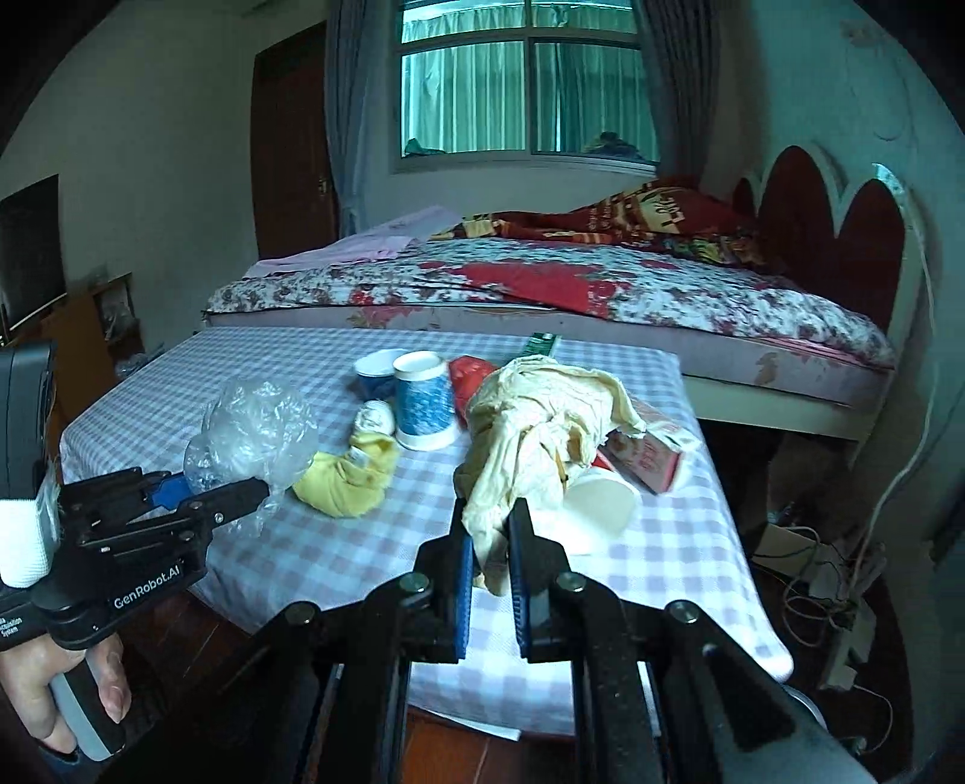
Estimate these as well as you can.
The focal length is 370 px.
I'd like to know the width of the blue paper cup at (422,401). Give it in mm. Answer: 59mm.
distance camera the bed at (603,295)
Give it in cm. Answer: 64.9cm.
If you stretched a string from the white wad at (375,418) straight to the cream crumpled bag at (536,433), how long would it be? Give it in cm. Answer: 25.7cm.
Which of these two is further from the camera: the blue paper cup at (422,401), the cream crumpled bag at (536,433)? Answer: The blue paper cup.
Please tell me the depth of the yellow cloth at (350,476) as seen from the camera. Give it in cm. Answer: 28.2cm.
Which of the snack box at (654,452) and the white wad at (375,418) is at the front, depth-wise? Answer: The snack box.
